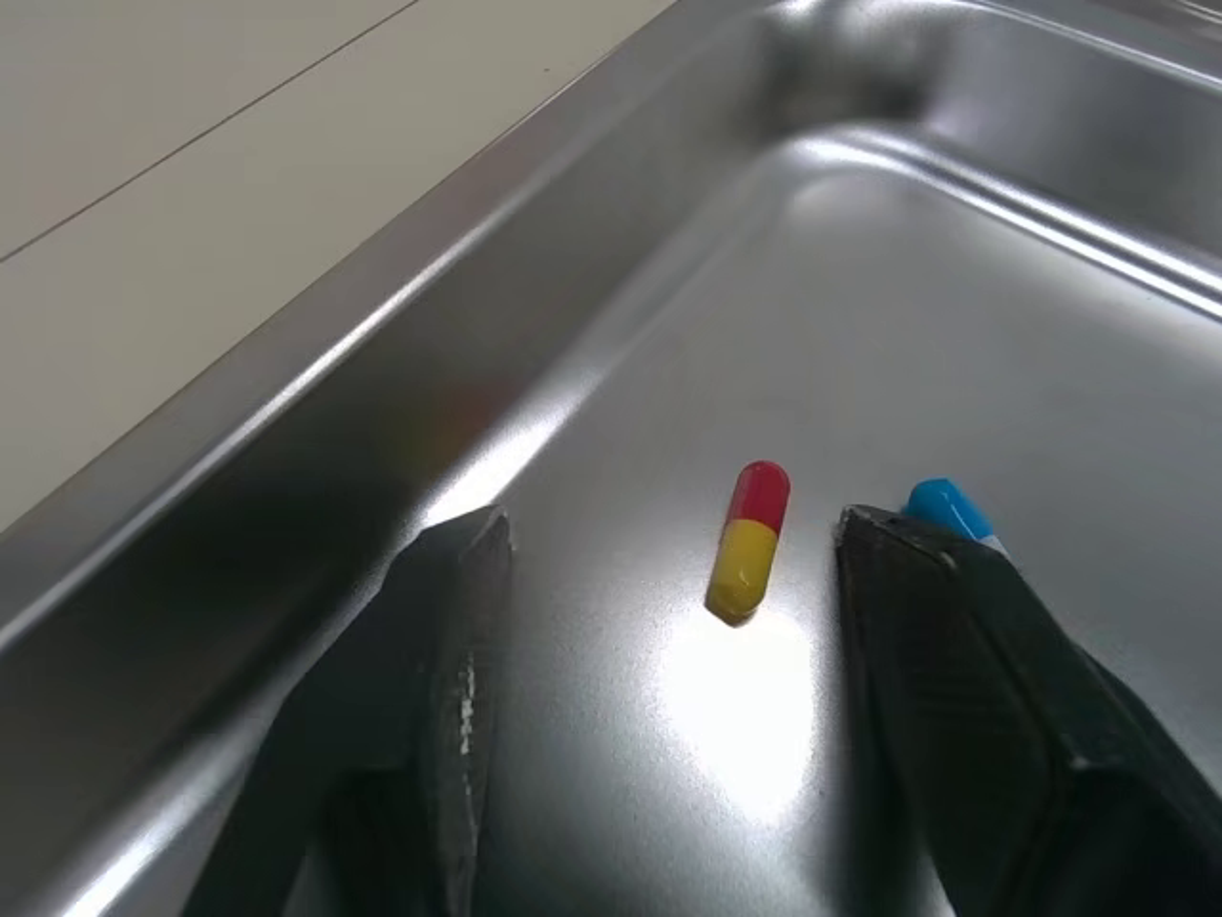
how far away is the red-yellow capsule seen at (760,491) from the camera in this shot
A) 10 centimetres
B) 6 centimetres

A

how long the red-yellow capsule seen at (760,491) is? A rough figure will do.

2 centimetres

